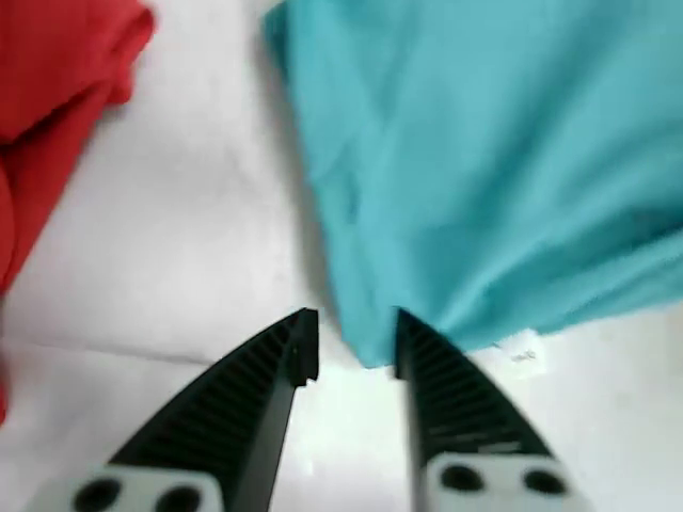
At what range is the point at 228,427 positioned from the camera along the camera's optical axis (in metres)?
0.088

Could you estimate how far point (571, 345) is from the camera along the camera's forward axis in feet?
0.606

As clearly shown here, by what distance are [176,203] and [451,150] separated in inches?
4.16

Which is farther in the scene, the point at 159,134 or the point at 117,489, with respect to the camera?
the point at 159,134

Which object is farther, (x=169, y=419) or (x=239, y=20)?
(x=239, y=20)

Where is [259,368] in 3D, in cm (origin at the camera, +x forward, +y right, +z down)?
(10.5, -1.8, 2.5)

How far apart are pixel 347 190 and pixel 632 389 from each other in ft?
0.439

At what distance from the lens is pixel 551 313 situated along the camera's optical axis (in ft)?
0.591

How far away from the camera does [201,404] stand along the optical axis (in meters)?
0.093

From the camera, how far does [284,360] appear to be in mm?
108

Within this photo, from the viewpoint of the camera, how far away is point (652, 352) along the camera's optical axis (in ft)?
0.600

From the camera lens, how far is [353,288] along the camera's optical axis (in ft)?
0.612

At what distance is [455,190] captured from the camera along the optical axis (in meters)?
0.176

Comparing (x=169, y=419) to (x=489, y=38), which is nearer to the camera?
(x=169, y=419)

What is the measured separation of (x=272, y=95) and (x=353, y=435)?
0.138 meters

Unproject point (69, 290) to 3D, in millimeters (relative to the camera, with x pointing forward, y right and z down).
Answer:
(198, -111, 14)

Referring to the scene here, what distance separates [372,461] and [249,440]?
0.131 m
